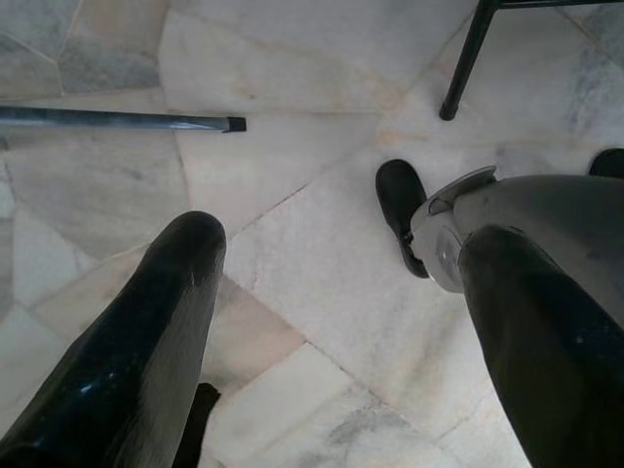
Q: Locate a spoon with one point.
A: Spoon not found.
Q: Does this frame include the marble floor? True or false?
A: True.
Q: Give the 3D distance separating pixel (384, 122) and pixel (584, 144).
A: Approximately 27.7 centimetres.
